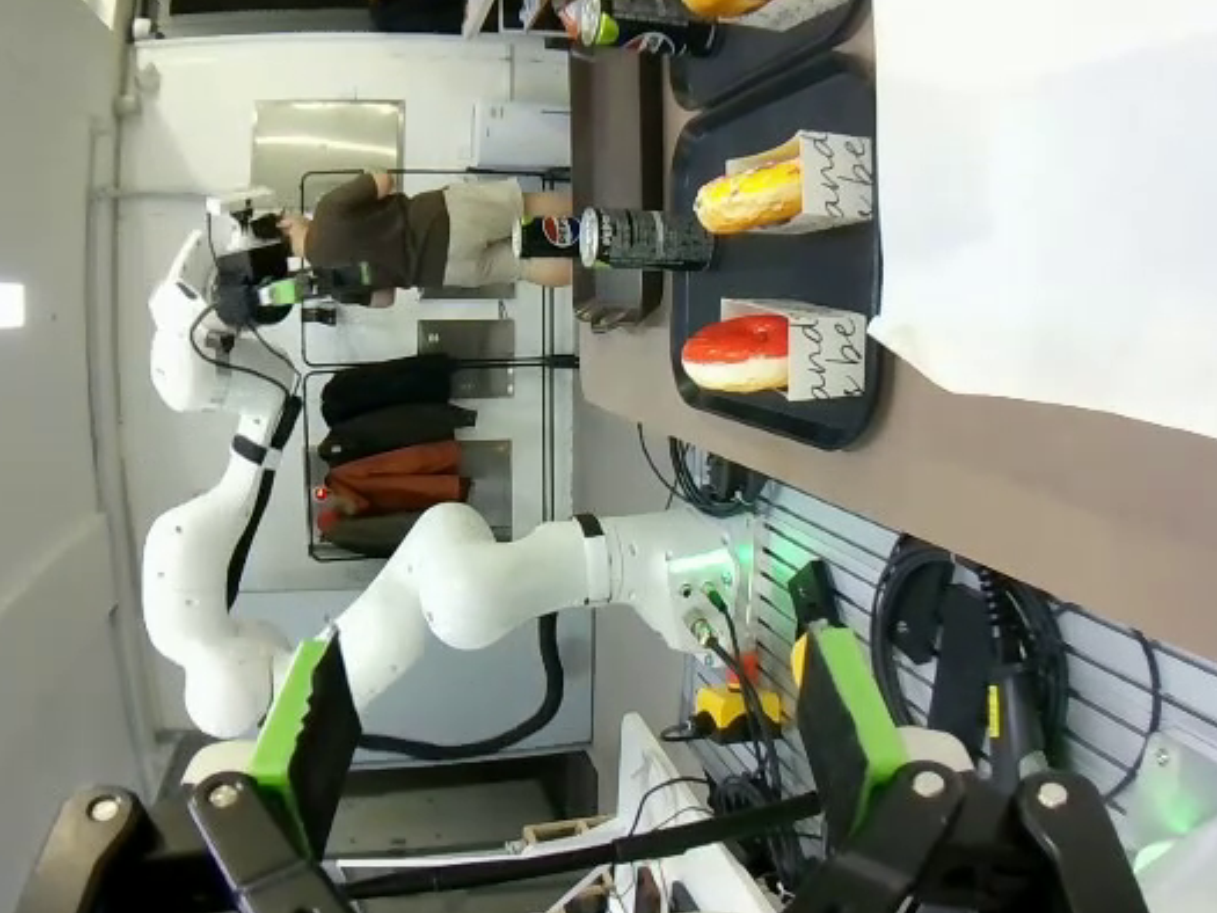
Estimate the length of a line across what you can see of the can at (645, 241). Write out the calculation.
Actual span: about 4.8 cm
Edge pixels: (645, 266), (647, 211)
Span in pixels = sqrt((647 - 645)^2 + (266 - 211)^2) = 55 px
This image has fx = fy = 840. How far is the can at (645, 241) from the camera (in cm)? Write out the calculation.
Distance from the camera = focal length * actual span / span in pixels = 840 * 4.8 / 55 = 73.3 cm
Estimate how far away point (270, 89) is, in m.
3.69
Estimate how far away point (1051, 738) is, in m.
0.49
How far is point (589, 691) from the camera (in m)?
4.10
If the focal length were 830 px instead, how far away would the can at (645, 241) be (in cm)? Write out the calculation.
Distance from the camera = focal length * actual span / span in pixels = 830 * 4.8 / 55 = 72.4 cm
